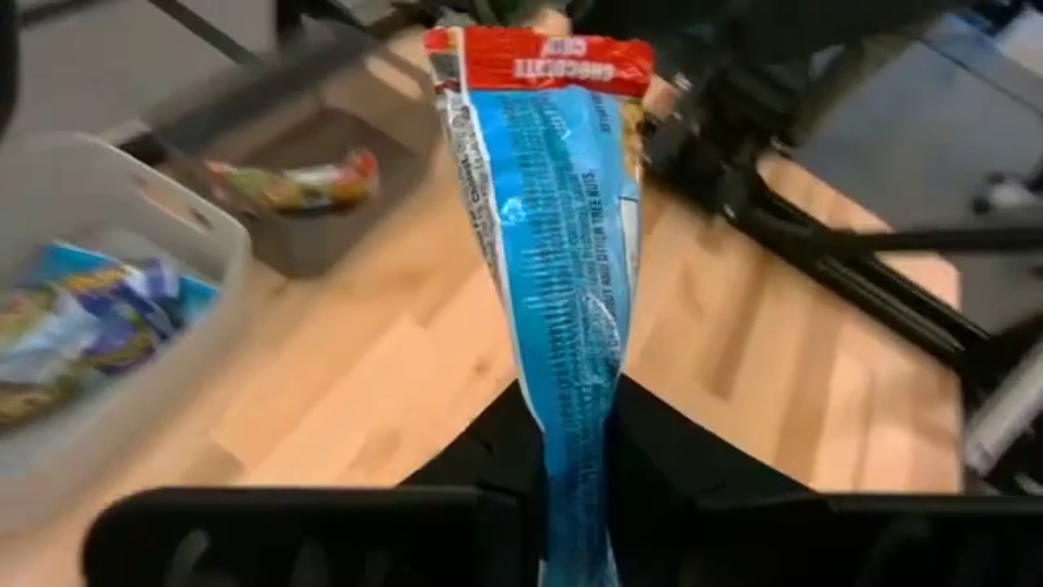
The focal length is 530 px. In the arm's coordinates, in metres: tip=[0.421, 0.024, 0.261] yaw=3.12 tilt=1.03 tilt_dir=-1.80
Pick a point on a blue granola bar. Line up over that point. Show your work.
Blue granola bar: at (546, 245)
Where the gripper would land: (573, 390)
Gap right in the picture ≈ -0.019 m
Gap up in the picture ≈ 0.007 m
Picture right, in the arm's axes = (cos(yaw), sin(yaw)) = (cos(3.12), sin(3.12)) = (-1.000, 0.022)
Picture up, in the arm's axes = (-sin(yaw), cos(yaw)) = (-0.022, -1.000)
Move = gap right × picture right + gap up × picture up = -0.019 × (-1.000, 0.022) + 0.007 × (-0.022, -1.000) = (0.019, -0.007) m
Target = tip + move = (0.421, 0.024) + (0.019, -0.007) = (0.440, 0.017) m
Length of the move = √(0.019² + (-0.007)²) = 0.02025 m
Lined up to begin with (within 0.02 m)? 0.02025 ≥ 0.02, so no
